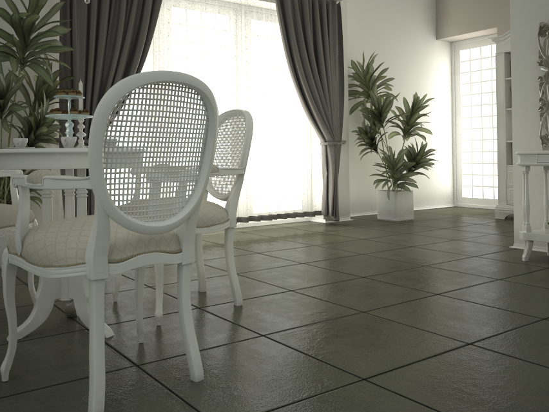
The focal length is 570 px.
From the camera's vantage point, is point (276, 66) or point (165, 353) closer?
point (165, 353)

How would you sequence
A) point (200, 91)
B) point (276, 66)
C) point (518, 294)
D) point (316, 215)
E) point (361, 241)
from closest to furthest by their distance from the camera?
point (200, 91) → point (518, 294) → point (361, 241) → point (276, 66) → point (316, 215)

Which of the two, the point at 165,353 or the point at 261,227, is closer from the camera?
the point at 165,353

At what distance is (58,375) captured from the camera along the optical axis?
2.14m

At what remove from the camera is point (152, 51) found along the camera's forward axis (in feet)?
17.3

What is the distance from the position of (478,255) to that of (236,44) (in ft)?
10.3

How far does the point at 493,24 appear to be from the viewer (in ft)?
24.7

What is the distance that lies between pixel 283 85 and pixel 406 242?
222 centimetres

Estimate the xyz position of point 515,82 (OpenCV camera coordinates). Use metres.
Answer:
(2.03, -1.04, 4.71)

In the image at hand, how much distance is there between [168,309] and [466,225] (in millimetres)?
4266

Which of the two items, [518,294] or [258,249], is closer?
[518,294]

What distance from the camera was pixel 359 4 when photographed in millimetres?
7325

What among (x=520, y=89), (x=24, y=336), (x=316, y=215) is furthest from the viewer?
(x=316, y=215)

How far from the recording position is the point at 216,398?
193 centimetres

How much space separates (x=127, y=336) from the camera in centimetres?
259

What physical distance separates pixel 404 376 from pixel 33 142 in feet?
10.7

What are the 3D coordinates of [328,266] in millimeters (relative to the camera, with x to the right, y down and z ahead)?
(388, 426, 4120)

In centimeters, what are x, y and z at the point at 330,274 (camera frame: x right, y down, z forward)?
(37, 45, 383)

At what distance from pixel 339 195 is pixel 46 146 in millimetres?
3444

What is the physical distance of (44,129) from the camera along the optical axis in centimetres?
412

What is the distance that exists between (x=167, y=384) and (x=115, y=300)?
1248 mm

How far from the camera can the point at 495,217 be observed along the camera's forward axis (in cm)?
701

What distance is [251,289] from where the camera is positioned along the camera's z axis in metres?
3.45
